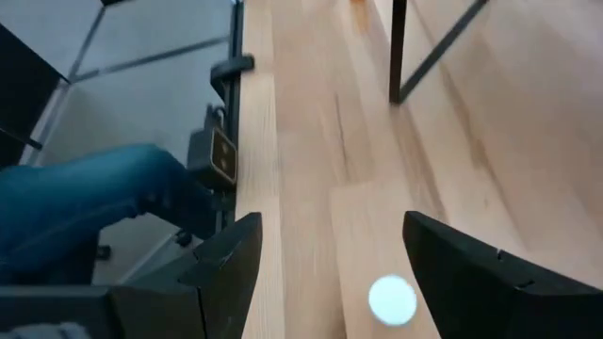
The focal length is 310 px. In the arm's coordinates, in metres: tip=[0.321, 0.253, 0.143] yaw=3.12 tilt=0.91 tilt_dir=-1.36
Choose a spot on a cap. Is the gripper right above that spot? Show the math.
Cap: pixel (393, 300)
Where the gripper would land: (370, 286)
Gap right in the picture ≈ 0.016 m
Gap up in the picture ≈ -0.018 m
Picture right, in the arm's axes = (cos(yaw), sin(yaw)) = (cos(3.12), sin(3.12)) = (-1.000, 0.022)
Picture up, in the arm's axes = (-sin(yaw), cos(yaw)) = (-0.022, -1.000)
Move = gap right * picture right + gap up * picture up = 0.016 * (-1.000, 0.022) + (-0.018) * (-0.022, -1.000) = (-0.016, 0.018) m
New position = tip + move = (0.321, 0.253) + (-0.016, 0.018) = (0.305, 0.271) m
Distance to move = sqrt((-0.016)^2 + 0.018^2) = 0.024 m
Lined up (within 0.02 m)? 0.024 >= 0.02, so no
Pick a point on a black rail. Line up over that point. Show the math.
Black rail: pixel (233, 102)
Where the gripper would land: (370, 286)
Gap right in the picture ≈ -0.140 m
Gap up in the picture ≈ 0.214 m
Picture right, in the arm's axes = (cos(yaw), sin(yaw)) = (cos(3.12), sin(3.12)) = (-1.000, 0.022)
Picture up, in the arm's axes = (-sin(yaw), cos(yaw)) = (-0.022, -1.000)
Move = gap right * picture right + gap up * picture up = -0.140 * (-1.000, 0.022) + 0.214 * (-0.022, -1.000) = (0.135, -0.217) m
New position = tip + move = (0.321, 0.253) + (0.135, -0.217) = (0.456, 0.036) m
Distance to move = sqrt(0.135^2 + (-0.217)^2) = 0.256 m
Lined up to begin with (within 0.02 m)? 0.256 >= 0.02, so no
